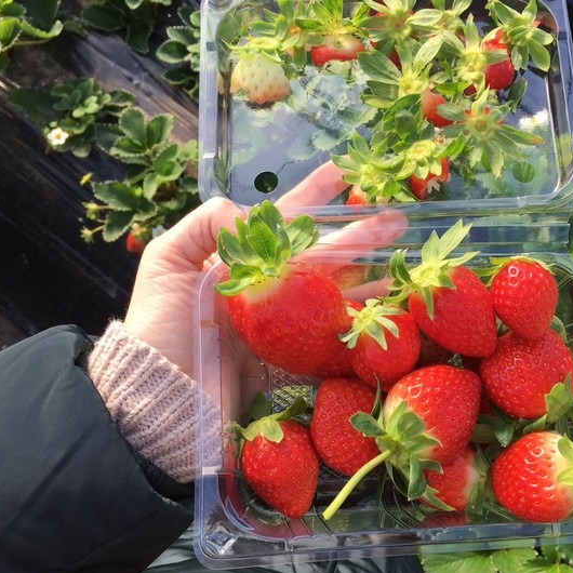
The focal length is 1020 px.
the spot at [15, 165] depth value	684 mm
viewer distance to the strawberry with green calyx @ [280, 292]	398 mm
camera depth of the unripe white strawberry @ [260, 79]	505 mm
distance from camera to the beige knitted cuff @ [147, 399]	446 mm
